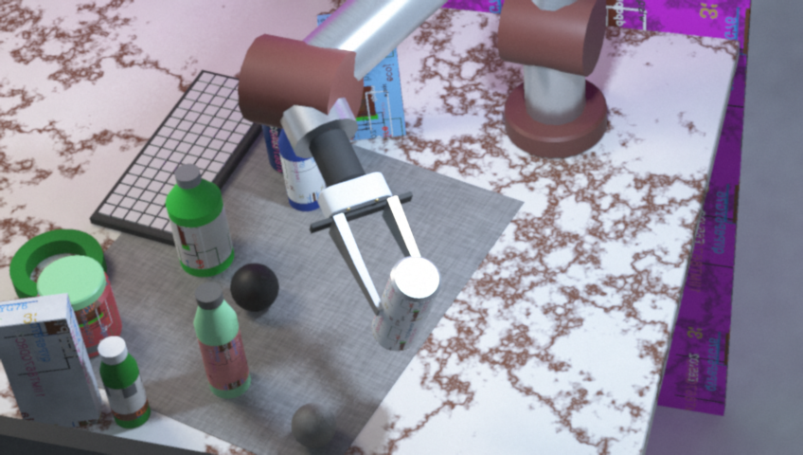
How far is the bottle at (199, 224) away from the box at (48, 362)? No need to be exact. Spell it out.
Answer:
Twenty-seven centimetres.
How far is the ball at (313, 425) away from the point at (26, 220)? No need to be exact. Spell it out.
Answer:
Fifty-six centimetres.
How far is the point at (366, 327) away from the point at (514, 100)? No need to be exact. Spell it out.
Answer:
Forty centimetres.
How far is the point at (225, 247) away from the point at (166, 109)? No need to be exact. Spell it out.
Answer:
Thirty-two centimetres.
